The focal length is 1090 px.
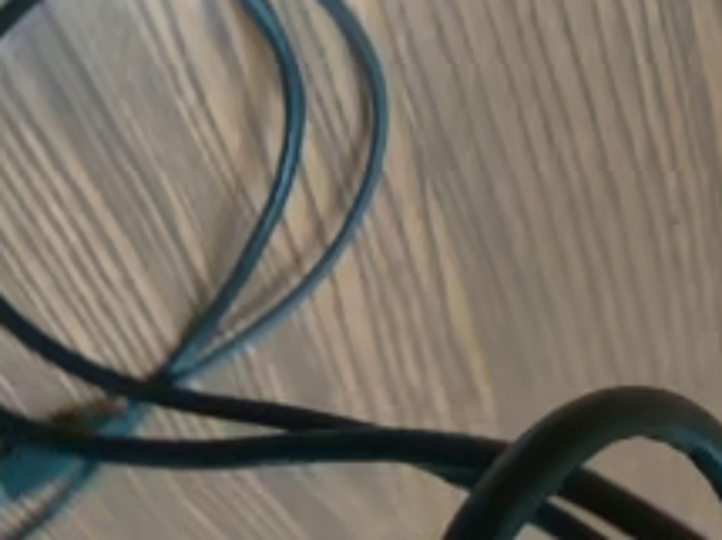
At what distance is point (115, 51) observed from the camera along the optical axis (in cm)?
26.1

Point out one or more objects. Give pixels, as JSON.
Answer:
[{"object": "cables", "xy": [626, 414]}]

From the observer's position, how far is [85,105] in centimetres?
26.4

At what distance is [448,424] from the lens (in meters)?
0.41

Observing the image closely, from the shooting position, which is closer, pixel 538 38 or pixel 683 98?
pixel 538 38

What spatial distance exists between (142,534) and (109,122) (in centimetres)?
14.8

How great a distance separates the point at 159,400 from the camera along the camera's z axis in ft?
1.05

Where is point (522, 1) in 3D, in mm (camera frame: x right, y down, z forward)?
(46, -76, 313)

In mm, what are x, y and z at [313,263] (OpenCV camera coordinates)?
(-13, -2, 328)

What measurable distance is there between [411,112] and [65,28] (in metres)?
0.10

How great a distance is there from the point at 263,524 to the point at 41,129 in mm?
176

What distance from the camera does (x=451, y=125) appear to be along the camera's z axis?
325mm

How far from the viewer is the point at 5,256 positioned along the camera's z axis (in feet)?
0.90

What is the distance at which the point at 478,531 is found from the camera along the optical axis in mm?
85

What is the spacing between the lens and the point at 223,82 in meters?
0.28

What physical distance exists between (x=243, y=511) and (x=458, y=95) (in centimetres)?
15.9
